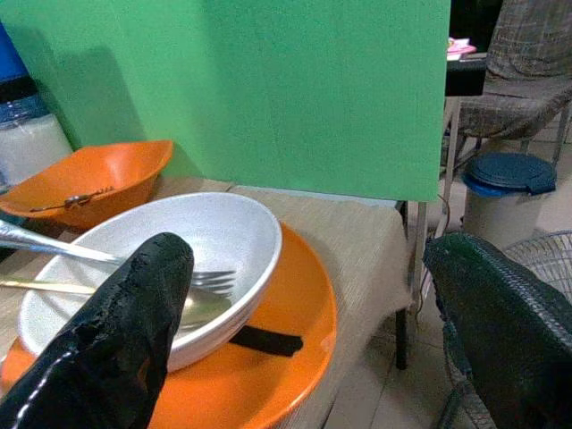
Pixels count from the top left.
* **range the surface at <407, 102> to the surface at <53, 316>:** 31.2 centimeters
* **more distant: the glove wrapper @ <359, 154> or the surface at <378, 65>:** no glove wrapper in this image
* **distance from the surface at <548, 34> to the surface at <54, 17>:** 147.2 centimeters
